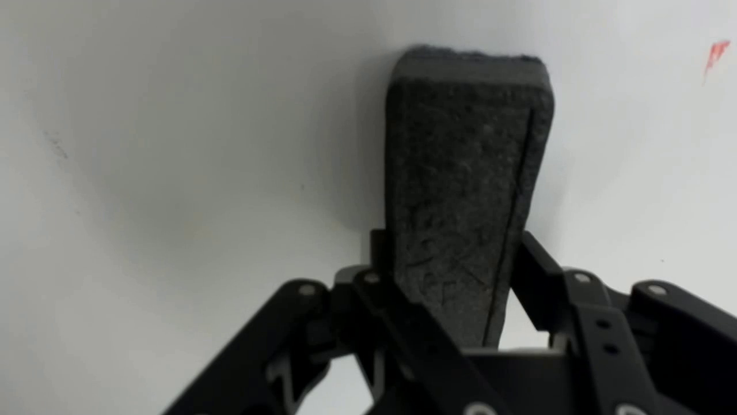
Hey, which is nearer the camera, the spot at pixel x=632, y=203 or the black eraser seen at x=460, y=173?
Answer: the black eraser seen at x=460, y=173
What is the direct line distance between the spot at pixel x=558, y=127 and the black eraser seen at x=460, y=173?
Answer: 4.3 cm
Report the depth value at the whiteboard seen at x=201, y=323.
Answer: 22.7 cm
Okay, the spot at pixel x=291, y=125 versus the spot at pixel x=611, y=303: which one's closer to the camera?
Answer: the spot at pixel x=611, y=303
